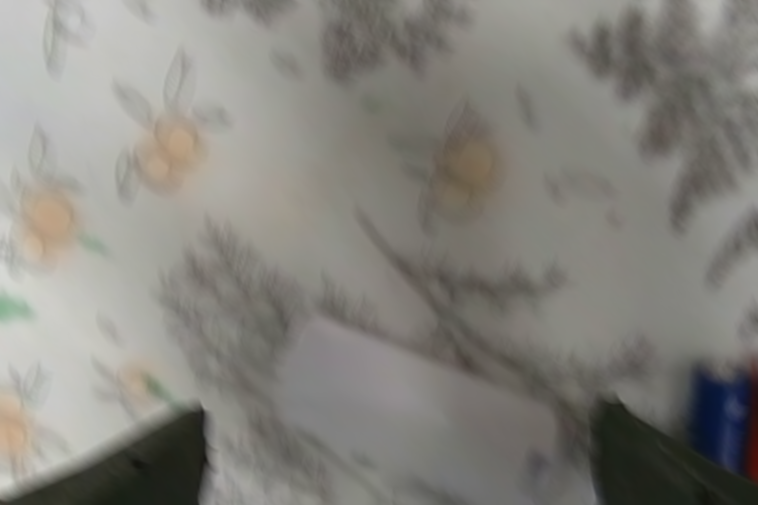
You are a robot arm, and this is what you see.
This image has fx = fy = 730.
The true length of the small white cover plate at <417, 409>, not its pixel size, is 66 millimeters.
